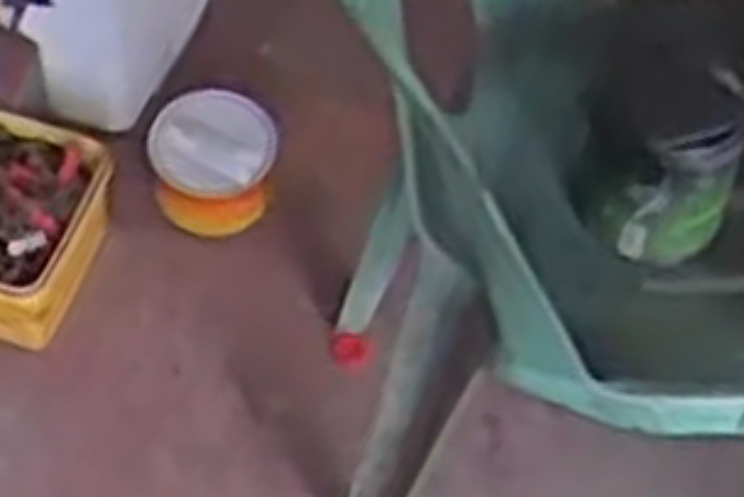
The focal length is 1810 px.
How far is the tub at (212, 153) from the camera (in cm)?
180.7
